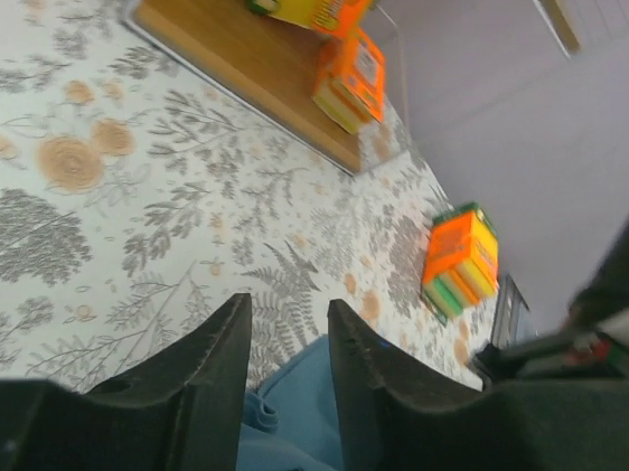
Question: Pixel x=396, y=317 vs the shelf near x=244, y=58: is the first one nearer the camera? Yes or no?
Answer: no

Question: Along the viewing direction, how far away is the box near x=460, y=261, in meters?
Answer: Somewhere near 0.566 m.

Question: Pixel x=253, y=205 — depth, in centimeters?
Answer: 40.2 cm.

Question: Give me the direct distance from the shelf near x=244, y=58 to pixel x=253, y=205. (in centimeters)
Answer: About 15.4 cm apart.

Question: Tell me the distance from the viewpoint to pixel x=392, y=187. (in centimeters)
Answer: It's 61.3 cm away.

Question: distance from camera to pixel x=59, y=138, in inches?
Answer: Roughly 11.3 in from the viewpoint.

